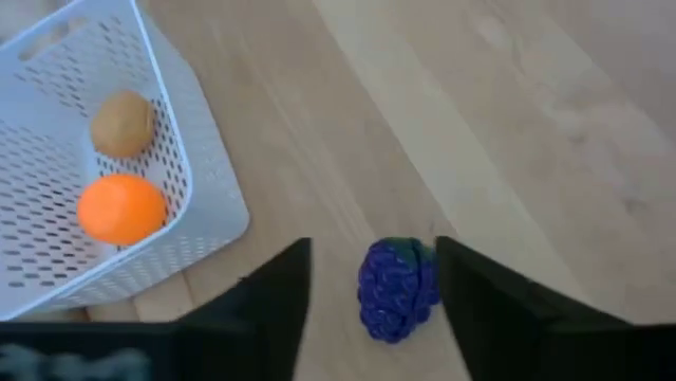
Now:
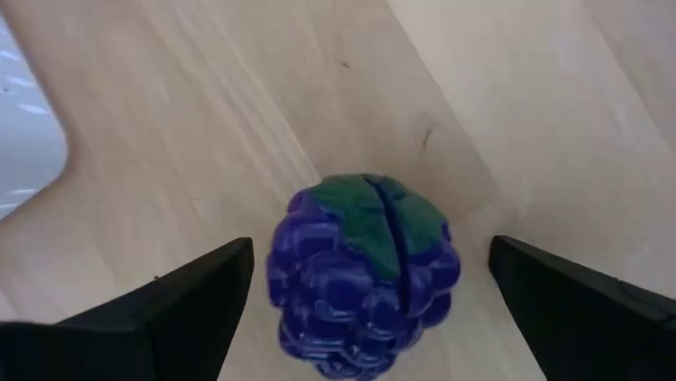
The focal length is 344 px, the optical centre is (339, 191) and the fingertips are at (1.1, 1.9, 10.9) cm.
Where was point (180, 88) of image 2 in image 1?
[309, 194]
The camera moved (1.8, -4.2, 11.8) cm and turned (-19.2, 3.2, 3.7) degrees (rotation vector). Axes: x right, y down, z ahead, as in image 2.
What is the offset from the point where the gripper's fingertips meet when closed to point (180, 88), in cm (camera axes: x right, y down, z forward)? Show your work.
Match in image 1: (309, 194)
Lens distortion: small
Without the rotation = (309, 194) rotated by (19.2, -3.2, -3.7) degrees = (284, 77)
Disparity in x = 284 - 180 = 104 px
Pixels from centre = 284 - 339 = -55 px
Depth = (focal length * move right - pixels from centre * move ahead) / disparity = (344 * 1.8 - (-55) * 11.8) / 104 = (619.2 - (-649)) / 104 = 1268.2 / 104 = 12.2 cm
Right of the camera = (x - centre x) * depth / focal length = (180 - 339) * 12.2 / 344 = -5.6 cm
Down from the camera = (y - centre y) * depth / focal length = (88 - 191) * 12.2 / 344 = -3.7 cm
Offset = (right, down, depth) - fingertips = (-5.6, -3.7, 12.2) - (1.1, 1.9, 10.9) = (-6.7, -5.6, 1.3) cm
Between the fingers? no
